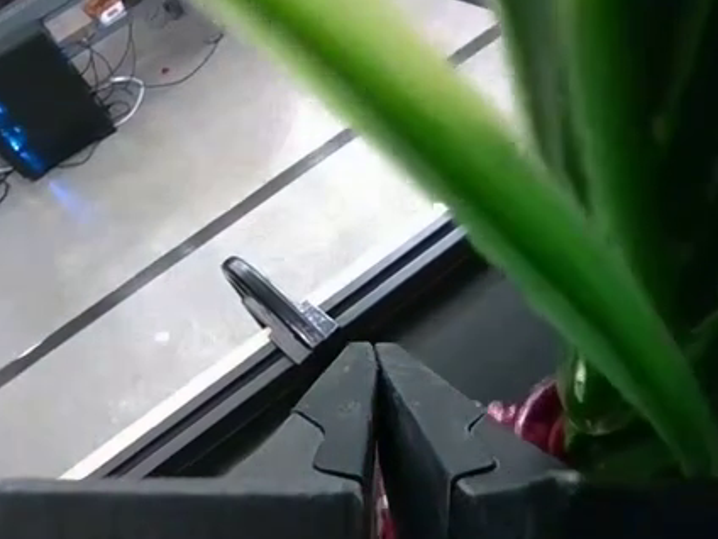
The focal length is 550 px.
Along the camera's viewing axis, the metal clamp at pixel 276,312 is 0.25 metres out.
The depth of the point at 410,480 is 0.08 metres.
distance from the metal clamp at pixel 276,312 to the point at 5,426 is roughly 1.67 metres
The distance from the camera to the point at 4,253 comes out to 2.13 metres.
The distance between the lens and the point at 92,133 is 2.45 metres.
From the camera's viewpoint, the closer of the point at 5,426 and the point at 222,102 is the point at 5,426.
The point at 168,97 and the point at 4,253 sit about 1.00 metres from each other.
